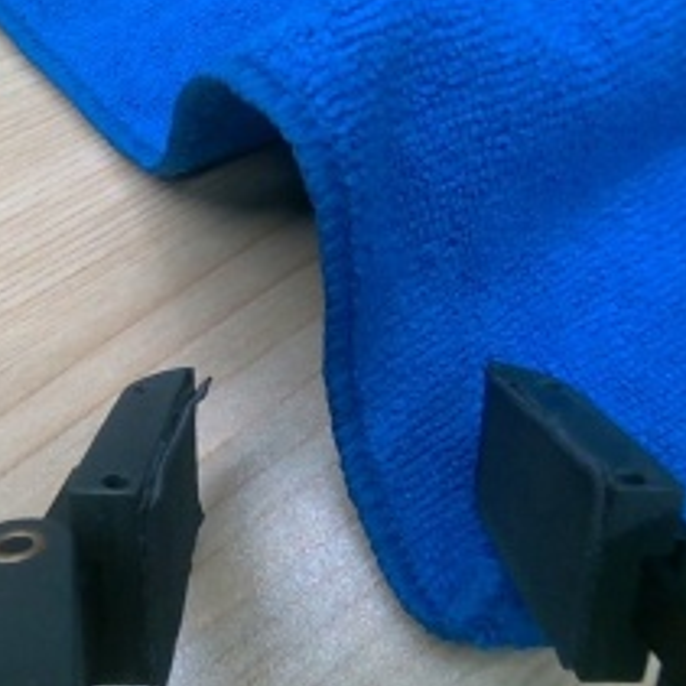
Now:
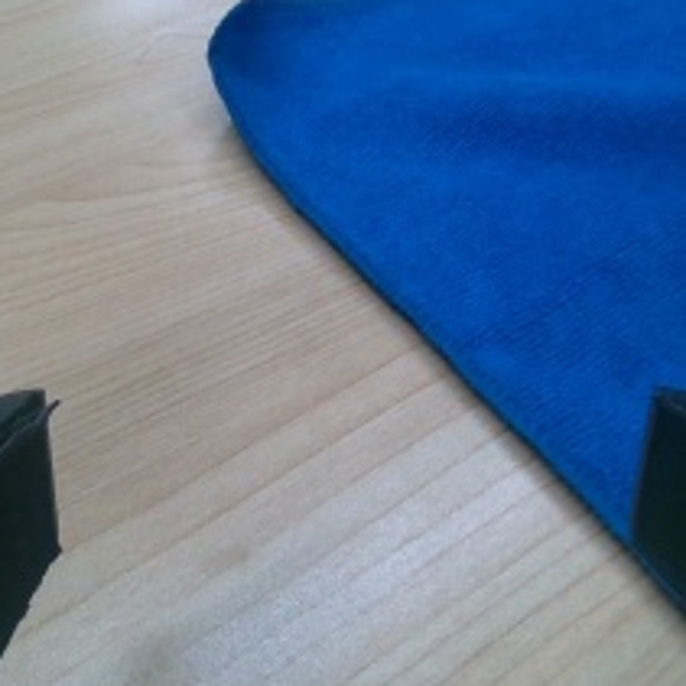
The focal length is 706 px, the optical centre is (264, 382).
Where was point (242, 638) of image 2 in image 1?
hidden
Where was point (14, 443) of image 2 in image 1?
on the gripper
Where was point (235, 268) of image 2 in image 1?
[71, 149]
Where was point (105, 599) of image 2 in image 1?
out of view
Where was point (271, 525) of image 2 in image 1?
hidden
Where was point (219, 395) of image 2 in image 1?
[38, 308]
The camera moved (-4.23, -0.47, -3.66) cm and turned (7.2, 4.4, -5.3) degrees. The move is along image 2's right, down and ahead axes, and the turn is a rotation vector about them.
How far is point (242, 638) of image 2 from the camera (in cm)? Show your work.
Match in image 1: hidden, so can't triangulate
Depth by eye ≈ 13.8 cm
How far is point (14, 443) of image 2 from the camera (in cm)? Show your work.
Match in image 1: it moves with the camera, so can't triangulate
Depth by eye ≈ 8.7 cm
